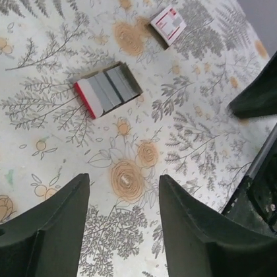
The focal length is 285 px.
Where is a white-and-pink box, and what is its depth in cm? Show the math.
Position in the image: (167, 25)
Edges: (159, 12), (178, 36)
Apparent size = sqrt((178 - 159)^2 + (36 - 12)^2) = 31 px
Actual size: about 4.0 cm
Depth = focal length * actual size / apparent size = 285 * 4.0 / 31 = 36.8 cm
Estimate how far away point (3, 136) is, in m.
0.214
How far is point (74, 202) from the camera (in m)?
0.107
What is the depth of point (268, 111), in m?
0.182
